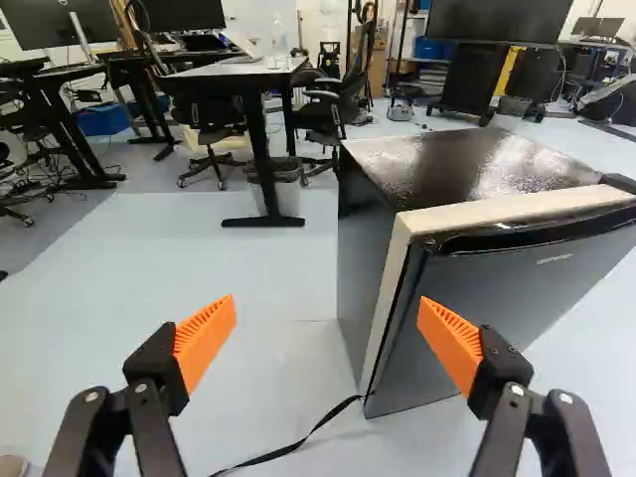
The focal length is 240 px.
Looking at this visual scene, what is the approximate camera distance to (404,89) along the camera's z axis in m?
4.328

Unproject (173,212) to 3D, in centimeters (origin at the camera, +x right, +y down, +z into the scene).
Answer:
(-119.0, -27.9, 182.1)

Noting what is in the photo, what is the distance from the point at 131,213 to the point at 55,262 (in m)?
0.566

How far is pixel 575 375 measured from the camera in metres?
0.900

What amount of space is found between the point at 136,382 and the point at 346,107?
181.0 centimetres

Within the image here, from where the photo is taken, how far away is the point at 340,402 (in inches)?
33.47

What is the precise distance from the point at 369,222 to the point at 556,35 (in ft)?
13.703

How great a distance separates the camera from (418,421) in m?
0.806

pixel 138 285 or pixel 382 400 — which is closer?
pixel 382 400

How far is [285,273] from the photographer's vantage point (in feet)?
4.317

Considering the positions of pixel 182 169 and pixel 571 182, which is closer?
pixel 571 182

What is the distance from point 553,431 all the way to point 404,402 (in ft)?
2.679

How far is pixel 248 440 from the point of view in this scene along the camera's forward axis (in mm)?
776

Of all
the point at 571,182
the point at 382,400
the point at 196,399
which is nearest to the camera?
the point at 571,182

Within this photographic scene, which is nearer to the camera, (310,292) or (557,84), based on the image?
(310,292)

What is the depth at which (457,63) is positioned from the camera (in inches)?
132.00

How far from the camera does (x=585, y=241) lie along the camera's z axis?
351 millimetres

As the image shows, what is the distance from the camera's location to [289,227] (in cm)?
163.4

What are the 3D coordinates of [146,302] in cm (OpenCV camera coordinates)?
(-91.9, 27.5, 119.3)

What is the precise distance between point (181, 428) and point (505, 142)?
1.294m

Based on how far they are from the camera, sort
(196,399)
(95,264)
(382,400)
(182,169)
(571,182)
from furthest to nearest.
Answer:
(182,169)
(95,264)
(196,399)
(382,400)
(571,182)

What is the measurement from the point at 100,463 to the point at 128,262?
1.731 meters

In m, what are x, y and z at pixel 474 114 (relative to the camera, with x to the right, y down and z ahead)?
(2.223, -2.024, 3.558)
